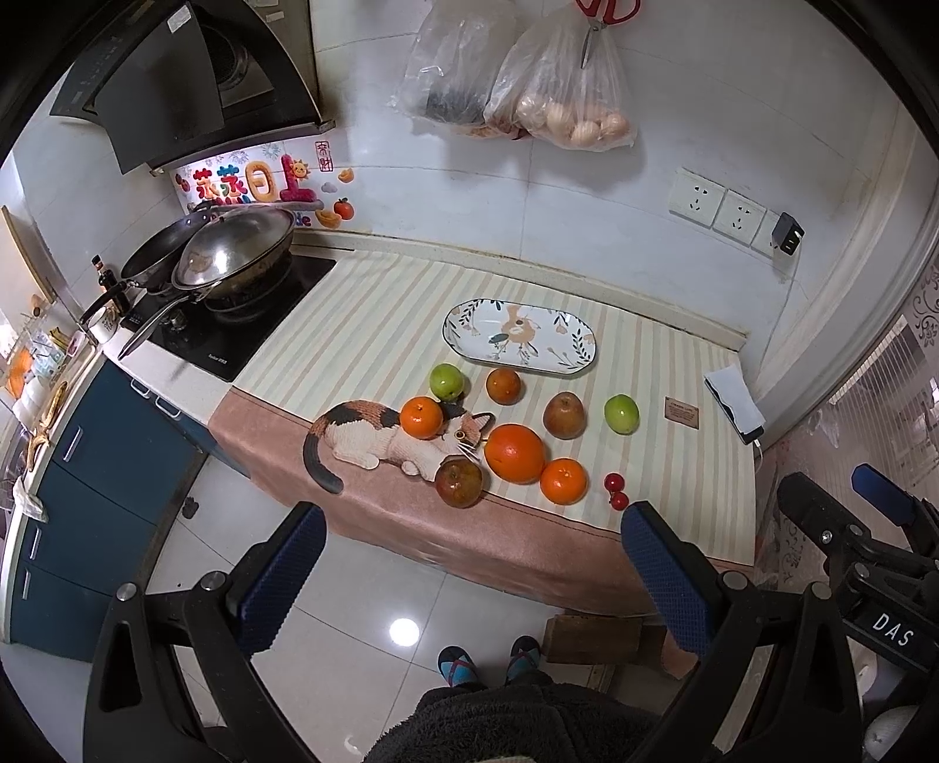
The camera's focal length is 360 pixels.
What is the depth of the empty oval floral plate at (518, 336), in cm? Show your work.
True size ≈ 28.4 cm
Opposite edges: (443, 323), (598, 350)
Apparent size = sqrt((598 - 443)^2 + (350 - 323)^2) = 157 px
Distance = focal length * true size / apparent size = 360 * 28.4 / 157 = 65.1 cm
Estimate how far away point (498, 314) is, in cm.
67.7
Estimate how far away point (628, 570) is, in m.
0.422
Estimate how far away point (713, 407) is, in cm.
57.8
